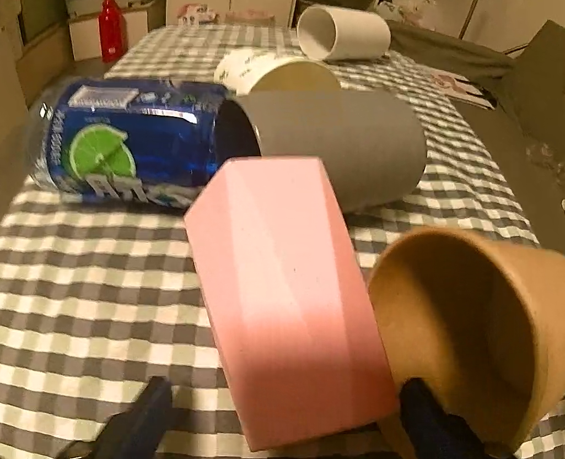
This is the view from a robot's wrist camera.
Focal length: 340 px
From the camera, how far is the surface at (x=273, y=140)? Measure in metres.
about 0.127m
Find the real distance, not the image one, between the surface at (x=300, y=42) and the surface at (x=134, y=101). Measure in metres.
about 0.312m
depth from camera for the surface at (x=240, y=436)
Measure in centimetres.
about 11.0cm
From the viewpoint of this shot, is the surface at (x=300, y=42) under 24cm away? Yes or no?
no
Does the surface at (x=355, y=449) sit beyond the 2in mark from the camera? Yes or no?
yes
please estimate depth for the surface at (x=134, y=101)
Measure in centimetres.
about 14.0cm
